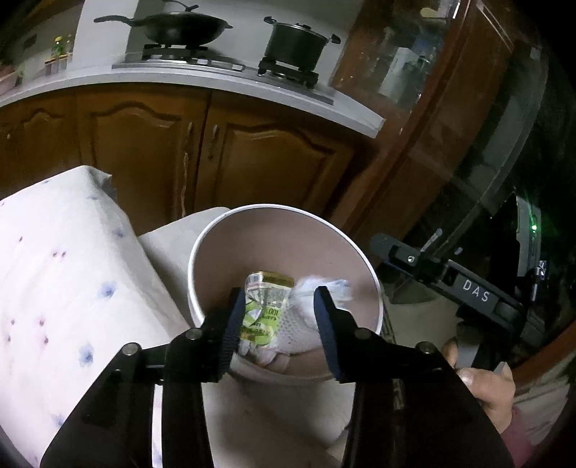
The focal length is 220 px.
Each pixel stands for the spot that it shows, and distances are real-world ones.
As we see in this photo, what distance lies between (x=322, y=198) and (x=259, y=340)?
554 millimetres

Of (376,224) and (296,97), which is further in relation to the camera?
(376,224)

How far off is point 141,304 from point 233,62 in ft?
3.40

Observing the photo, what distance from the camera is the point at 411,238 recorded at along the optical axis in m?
1.01

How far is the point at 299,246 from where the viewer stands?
309mm

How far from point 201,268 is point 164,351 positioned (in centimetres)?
13.6

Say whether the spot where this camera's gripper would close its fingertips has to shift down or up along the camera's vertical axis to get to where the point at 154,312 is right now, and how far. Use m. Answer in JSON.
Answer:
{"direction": "down", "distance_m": 0.030}

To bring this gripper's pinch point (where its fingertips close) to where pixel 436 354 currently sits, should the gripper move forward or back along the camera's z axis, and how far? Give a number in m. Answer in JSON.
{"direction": "back", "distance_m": 0.068}

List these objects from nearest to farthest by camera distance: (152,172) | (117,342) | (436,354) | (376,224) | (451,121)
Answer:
(436,354), (117,342), (451,121), (152,172), (376,224)

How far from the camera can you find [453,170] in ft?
1.71

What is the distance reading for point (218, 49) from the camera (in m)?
0.73

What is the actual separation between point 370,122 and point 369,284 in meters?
0.53

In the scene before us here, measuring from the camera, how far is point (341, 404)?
10.68 inches

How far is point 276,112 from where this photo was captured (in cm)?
52.5

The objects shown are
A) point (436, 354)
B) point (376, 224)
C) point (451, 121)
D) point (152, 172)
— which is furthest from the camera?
point (376, 224)

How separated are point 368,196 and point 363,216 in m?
0.07

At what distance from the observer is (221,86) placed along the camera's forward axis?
440 millimetres

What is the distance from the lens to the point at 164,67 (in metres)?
0.42

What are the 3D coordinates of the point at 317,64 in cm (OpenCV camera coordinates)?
(19.6, -83.9, 83.4)

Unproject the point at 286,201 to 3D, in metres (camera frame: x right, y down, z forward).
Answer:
(0.030, -0.122, 0.746)

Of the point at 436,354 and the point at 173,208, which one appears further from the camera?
the point at 173,208

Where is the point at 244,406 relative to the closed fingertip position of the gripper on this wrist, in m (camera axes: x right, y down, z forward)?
(-0.025, 0.099, 0.006)

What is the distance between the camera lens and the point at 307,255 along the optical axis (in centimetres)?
31.3

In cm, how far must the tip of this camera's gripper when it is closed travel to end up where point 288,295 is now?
22.7

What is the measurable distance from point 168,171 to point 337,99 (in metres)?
0.64

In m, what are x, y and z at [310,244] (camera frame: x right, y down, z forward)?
(0.046, 0.011, 0.302)
